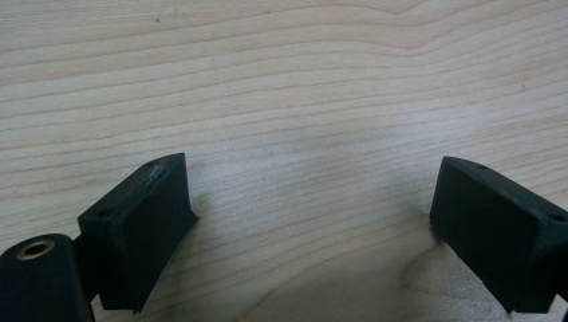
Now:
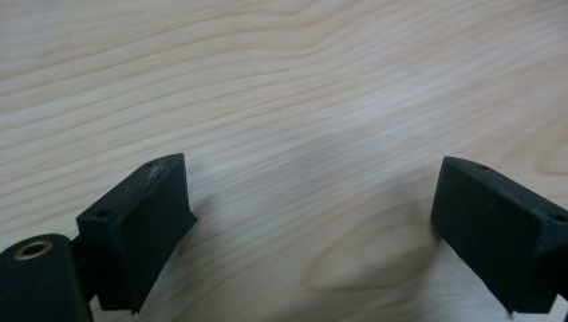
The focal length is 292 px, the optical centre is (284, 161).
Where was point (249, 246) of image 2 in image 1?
[345, 234]
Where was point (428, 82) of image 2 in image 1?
[537, 101]
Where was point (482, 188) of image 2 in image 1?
on the gripper
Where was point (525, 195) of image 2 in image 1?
on the gripper
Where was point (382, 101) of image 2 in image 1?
[487, 113]
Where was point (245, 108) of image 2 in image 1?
[346, 98]
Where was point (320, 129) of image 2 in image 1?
[421, 132]
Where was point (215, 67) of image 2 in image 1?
[317, 54]
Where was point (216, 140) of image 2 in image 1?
[316, 125]
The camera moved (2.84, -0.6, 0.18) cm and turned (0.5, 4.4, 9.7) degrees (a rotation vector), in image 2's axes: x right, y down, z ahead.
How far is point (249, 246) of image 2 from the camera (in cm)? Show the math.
Match in image 1: (345, 234)
Lens distortion: small
With the camera's turn undone = (345, 234) rotated by (-0.5, -4.4, -9.7) degrees = (334, 226)
Parallax in x = 334 - 249 = 85 px
Pixels from centre = 334 - 284 = 50 px
Depth = (focal length × move right - pixels from centre × move ahead) / parallax = (292 × 2.84 - 50 × 0.18) / 85 = (829.28 - 9) / 85 = 820.28 / 85 = 9.7 cm
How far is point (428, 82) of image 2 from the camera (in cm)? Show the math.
Match in image 1: (537, 101)
Lens distortion: small
With the camera's turn undone = (537, 101) rotated by (-0.5, -4.4, -9.7) degrees = (487, 70)
Parallax in x = 487 - 428 = 59 px
Pixels from centre = 487 - 284 = 203 px
Depth = (focal length × move right - pixels from centre × move ahead) / parallax = (292 × 2.84 - 203 × 0.18) / 59 = (829.28 - 36.54) / 59 = 792.74 / 59 = 13.4 cm
